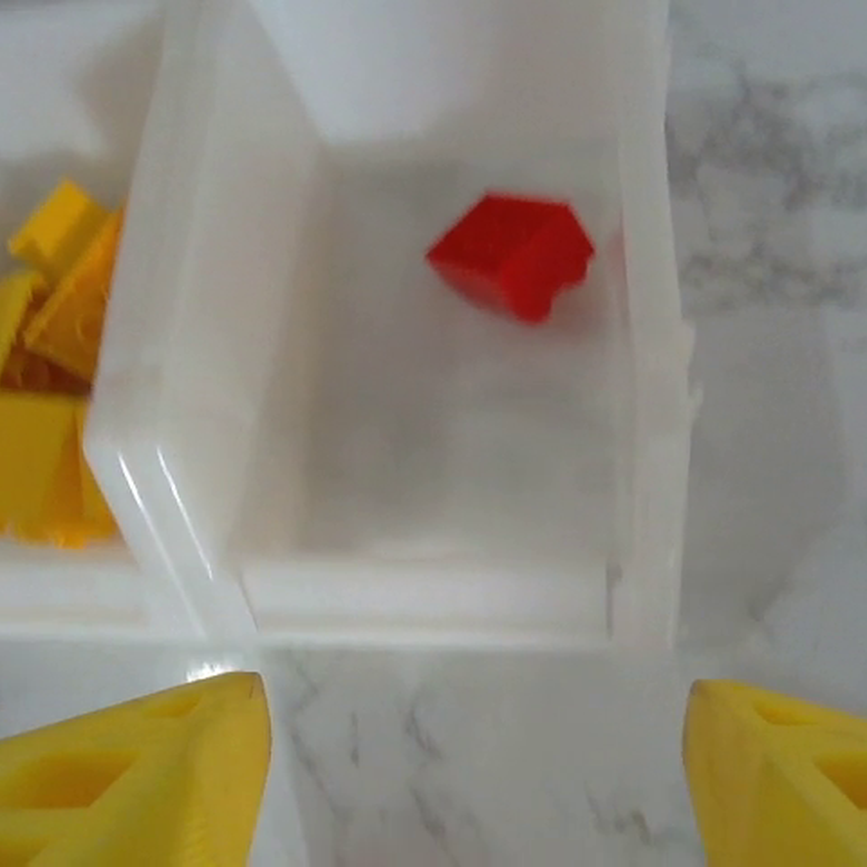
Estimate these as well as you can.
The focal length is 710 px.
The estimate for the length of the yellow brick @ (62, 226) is 3.1 centimetres.
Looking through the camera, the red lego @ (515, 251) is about 20.1 centimetres away.
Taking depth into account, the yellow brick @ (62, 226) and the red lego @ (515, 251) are 16.2 centimetres apart.
